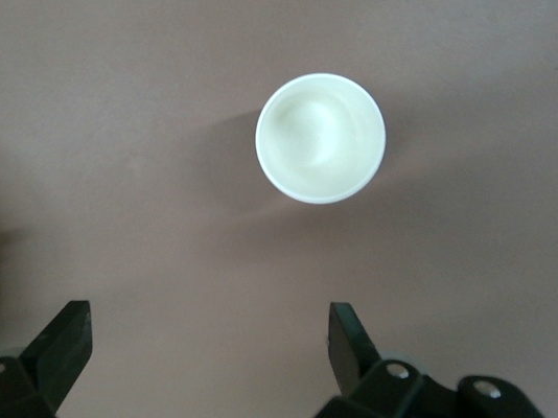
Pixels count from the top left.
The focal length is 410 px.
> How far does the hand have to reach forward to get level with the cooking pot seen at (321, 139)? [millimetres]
Roughly 163 millimetres
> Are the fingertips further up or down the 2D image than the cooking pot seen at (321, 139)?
Down
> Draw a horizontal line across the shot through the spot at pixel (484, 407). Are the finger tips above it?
Yes
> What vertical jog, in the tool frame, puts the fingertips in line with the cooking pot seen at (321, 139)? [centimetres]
7.4 centimetres up
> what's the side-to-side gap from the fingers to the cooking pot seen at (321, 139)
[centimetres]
7.8 centimetres right
